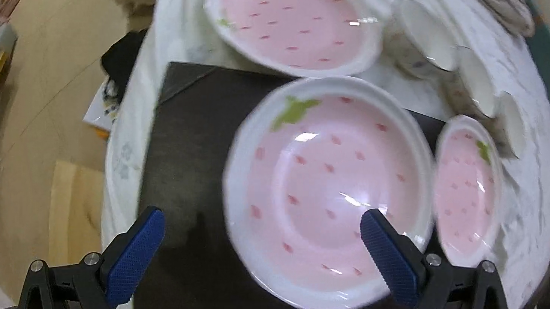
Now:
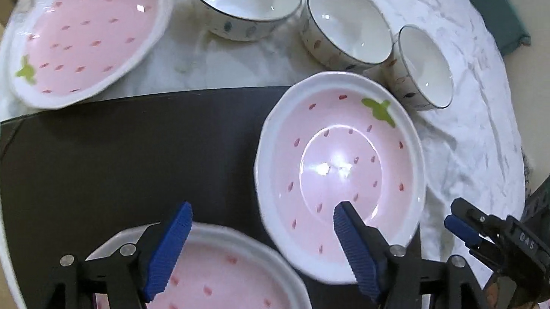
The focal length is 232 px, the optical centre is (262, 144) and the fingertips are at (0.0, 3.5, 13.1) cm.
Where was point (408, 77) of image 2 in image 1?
[503, 130]
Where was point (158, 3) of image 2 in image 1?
[362, 23]
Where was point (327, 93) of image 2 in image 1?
[462, 131]
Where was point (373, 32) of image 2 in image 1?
[483, 92]
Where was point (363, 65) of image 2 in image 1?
[482, 117]
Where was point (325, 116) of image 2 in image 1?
[457, 147]
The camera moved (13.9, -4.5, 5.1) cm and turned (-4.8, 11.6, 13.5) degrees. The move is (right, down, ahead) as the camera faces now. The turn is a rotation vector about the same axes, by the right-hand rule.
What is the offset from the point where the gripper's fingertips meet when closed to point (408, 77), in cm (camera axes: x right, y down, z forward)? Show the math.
In image 1: (503, 130)
Lens distortion: too large to triangulate
Depth ~ 21.2 cm
Right of the camera ~ 16.3 cm
Down from the camera ~ -7.4 cm
From the fingertips = (right, down, depth) - fingertips = (16.3, -7.4, 21.2) - (0.0, 3.5, 13.1) = (16.3, -10.9, 8.1) cm
Would the fingertips close on that exact spot? no
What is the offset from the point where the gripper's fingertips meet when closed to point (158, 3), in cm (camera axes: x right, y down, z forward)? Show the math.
In image 1: (362, 23)
Lens distortion: too large to triangulate
Depth ~ 19.8 cm
Right of the camera ~ -11.2 cm
Down from the camera ~ -15.2 cm
From the fingertips = (right, down, depth) - fingertips = (-11.2, -15.2, 19.8) - (0.0, 3.5, 13.1) = (-11.2, -18.7, 6.7) cm
Would the fingertips close on that exact spot? no
